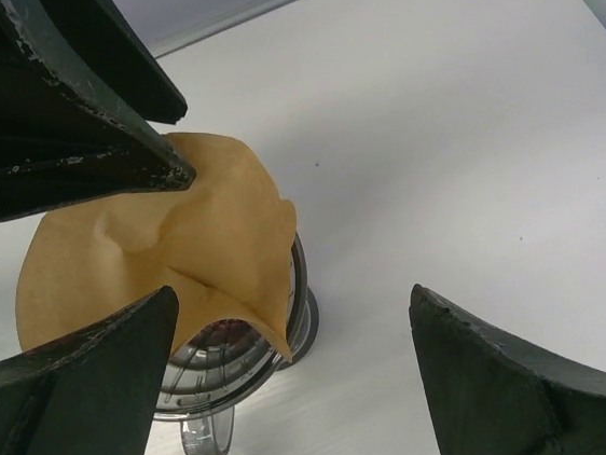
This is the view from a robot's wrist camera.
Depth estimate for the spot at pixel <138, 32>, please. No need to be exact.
around 51 centimeters
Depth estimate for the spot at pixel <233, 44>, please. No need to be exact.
around 46 centimeters
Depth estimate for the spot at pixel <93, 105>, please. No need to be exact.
around 12 centimeters
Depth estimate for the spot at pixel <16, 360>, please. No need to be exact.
around 8 centimeters
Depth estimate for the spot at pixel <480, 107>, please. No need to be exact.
around 41 centimeters
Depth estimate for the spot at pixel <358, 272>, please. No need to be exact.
around 38 centimeters
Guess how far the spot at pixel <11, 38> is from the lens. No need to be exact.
around 9 centimeters
